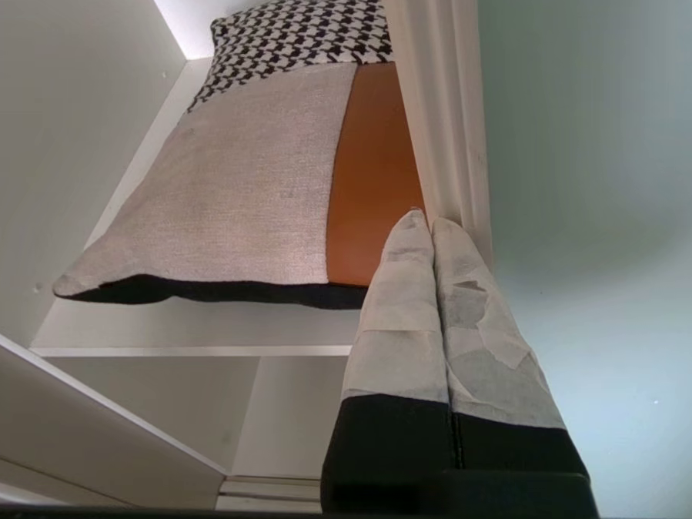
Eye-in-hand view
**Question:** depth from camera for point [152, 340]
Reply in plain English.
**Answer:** In this image, the depth of point [152, 340] is roughly 19.2 inches.

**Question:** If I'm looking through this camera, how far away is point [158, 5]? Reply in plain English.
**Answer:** Seen from the camera, point [158, 5] lies at a depth of 28.2 inches.

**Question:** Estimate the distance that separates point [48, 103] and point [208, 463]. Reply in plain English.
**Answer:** Measured in 3D, the distance from point [48, 103] to point [208, 463] is 23.3 inches.

